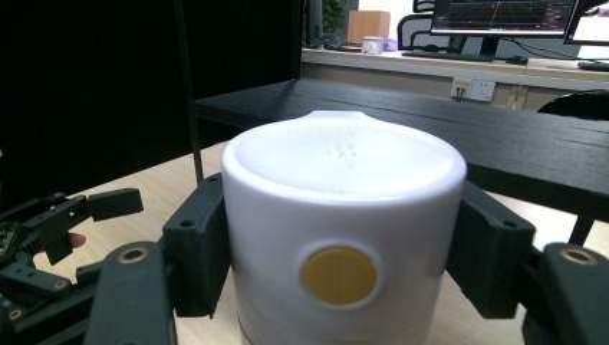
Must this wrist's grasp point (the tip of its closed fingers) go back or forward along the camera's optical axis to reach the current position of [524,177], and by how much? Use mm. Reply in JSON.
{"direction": "forward", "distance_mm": 101}

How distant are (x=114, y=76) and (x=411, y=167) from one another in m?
1.335

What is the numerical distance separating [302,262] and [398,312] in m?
0.026

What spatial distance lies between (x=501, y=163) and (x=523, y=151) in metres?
0.038

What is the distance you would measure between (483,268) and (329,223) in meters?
0.044

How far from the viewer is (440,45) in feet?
7.478

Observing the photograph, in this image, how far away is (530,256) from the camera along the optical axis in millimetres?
73

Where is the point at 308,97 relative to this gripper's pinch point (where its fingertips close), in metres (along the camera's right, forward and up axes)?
(-0.004, 0.326, 0.112)

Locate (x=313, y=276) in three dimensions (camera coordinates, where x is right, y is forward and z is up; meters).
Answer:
(0.002, 0.065, -0.022)

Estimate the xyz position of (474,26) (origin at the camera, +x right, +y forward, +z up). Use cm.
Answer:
(89.6, 163.2, 76.7)

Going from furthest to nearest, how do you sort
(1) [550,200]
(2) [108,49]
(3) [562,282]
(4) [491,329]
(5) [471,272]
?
(2) [108,49] → (4) [491,329] → (1) [550,200] → (5) [471,272] → (3) [562,282]

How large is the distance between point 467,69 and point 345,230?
1.608 meters

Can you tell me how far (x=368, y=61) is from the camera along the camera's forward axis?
5.360ft

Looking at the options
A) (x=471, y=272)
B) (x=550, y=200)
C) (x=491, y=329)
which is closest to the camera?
(x=471, y=272)

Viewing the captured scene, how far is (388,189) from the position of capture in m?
0.062

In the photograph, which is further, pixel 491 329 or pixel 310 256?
pixel 491 329

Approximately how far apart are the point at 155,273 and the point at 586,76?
1626mm

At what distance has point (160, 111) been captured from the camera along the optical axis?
1.288 m

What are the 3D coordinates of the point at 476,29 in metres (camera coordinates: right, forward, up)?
(0.903, 1.632, 0.752)

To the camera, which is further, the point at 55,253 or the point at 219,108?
the point at 219,108

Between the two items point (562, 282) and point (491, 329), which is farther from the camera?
point (491, 329)

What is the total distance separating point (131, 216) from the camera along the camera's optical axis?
0.485 m

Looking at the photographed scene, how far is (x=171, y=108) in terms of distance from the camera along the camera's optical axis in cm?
131.9

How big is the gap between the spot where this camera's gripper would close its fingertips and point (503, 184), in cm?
17.3

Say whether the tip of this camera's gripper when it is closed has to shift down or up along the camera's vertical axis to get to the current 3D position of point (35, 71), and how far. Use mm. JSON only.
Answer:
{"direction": "up", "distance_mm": 325}

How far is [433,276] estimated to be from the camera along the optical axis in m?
0.075

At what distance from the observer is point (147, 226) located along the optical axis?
464mm
